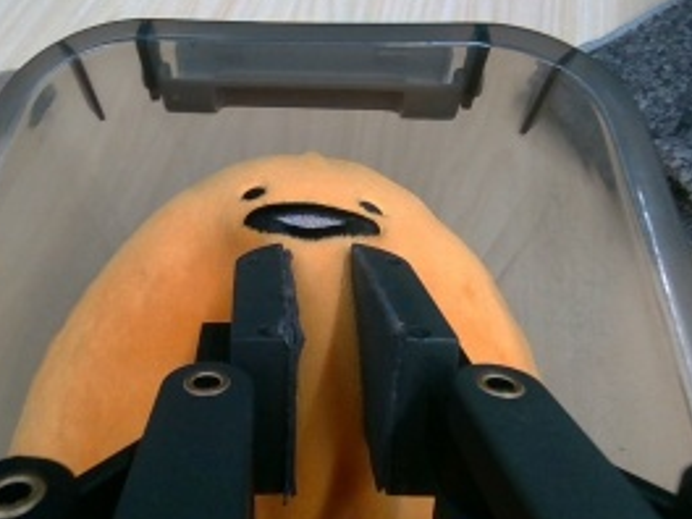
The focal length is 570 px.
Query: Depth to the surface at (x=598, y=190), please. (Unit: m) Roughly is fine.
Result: approximately 0.15 metres
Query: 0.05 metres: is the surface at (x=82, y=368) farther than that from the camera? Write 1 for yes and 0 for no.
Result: 1
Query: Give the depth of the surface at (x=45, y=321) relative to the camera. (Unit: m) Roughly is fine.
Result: approximately 0.16 metres
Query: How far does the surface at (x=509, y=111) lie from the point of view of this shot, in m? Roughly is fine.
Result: approximately 0.17 metres
